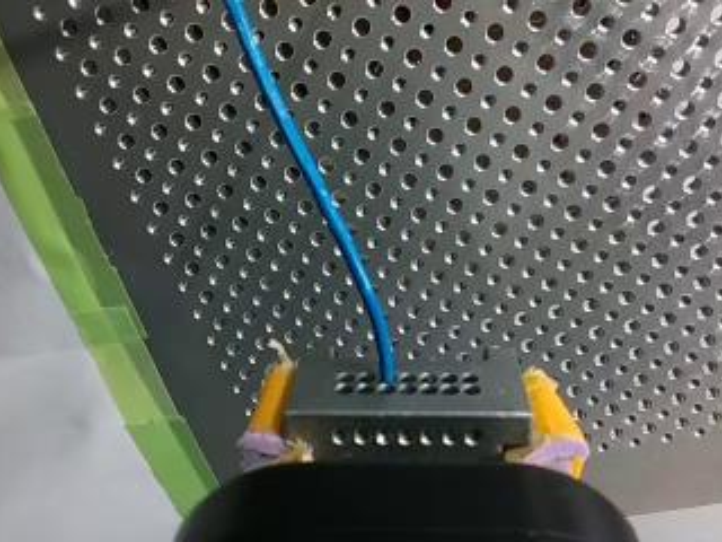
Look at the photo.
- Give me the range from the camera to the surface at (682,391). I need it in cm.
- Its depth is about 40.6 cm.
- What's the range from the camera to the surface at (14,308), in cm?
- Looks like 44.5 cm.
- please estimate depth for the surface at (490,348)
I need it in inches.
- Its depth is about 16.1 in.
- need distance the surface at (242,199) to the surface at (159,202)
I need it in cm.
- They're about 4.8 cm apart.
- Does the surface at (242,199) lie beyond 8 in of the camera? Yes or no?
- Yes
